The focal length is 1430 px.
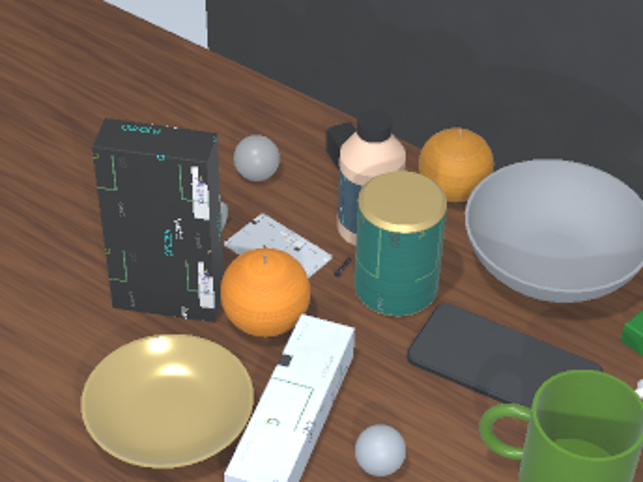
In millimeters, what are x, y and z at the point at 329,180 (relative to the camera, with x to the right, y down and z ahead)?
(8, -58, 1363)

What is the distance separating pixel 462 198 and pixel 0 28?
1.771 feet

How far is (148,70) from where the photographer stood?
4.843 ft

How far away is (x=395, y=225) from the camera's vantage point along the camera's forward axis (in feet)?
3.819

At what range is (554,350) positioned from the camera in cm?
120.5

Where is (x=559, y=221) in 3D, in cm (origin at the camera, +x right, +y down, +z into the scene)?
(22.1, -1.8, 132.0)

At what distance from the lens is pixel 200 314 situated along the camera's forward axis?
48.31 inches

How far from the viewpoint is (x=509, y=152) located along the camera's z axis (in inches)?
69.70

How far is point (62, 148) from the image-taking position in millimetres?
1388

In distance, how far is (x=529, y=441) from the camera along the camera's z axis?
3.511 ft

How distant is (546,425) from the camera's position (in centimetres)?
112.2

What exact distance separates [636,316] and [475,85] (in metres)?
0.589

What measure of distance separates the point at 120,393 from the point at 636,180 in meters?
0.760

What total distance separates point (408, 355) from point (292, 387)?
11.8 cm

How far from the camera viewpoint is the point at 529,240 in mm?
1305

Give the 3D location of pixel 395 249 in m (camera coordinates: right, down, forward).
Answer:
(0.061, 0.007, 1.178)
